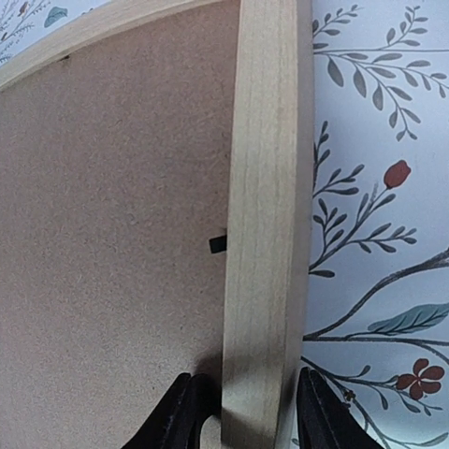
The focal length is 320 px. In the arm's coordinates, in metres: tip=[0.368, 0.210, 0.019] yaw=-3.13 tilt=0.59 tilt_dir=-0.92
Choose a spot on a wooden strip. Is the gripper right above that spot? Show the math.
Wooden strip: at (272, 139)
Where the gripper would land: (248, 386)
Gap right in the image ≈ 0.013 m
Gap up in the image ≈ 0.074 m
Image right, in the arm's axes = (cos(yaw), sin(yaw)) = (cos(-3.13), sin(-3.13)) = (-1.000, -0.012)
Image up, in the arm's axes = (-sin(yaw), cos(yaw)) = (0.012, -1.000)
Move = gap right × image right + gap up × image up = 0.013 × (-1.000, -0.012) + 0.074 × (0.012, -1.000) = (-0.012, -0.074) m
Target = tip + move = (0.368, 0.210) + (-0.012, -0.074) = (0.356, 0.136) m
Length of the move = √((-0.012)² + (-0.074)²) = 0.075 m
Lined up (within 0.02 m)? 0.075 ≥ 0.02, so no
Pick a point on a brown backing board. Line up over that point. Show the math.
Brown backing board: at (85, 178)
Where the gripper would land: (248, 386)
Gap right in the image ≈ -0.065 m
Gap up in the image ≈ 0.073 m
Image right, in the arm's axes = (cos(yaw), sin(yaw)) = (cos(-3.13), sin(-3.13)) = (-1.000, -0.012)
Image up, in the arm's axes = (-sin(yaw), cos(yaw)) = (0.012, -1.000)
Move = gap right × image right + gap up × image up = -0.065 × (-1.000, -0.012) + 0.073 × (0.012, -1.000) = (0.066, -0.072) m
Target = tip + move = (0.368, 0.210) + (0.066, -0.072) = (0.434, 0.138) m
Length of the move = √(0.066² + (-0.072)²) = 0.098 m
Lined up already (within 0.02 m)? 0.098 ≥ 0.02, so no
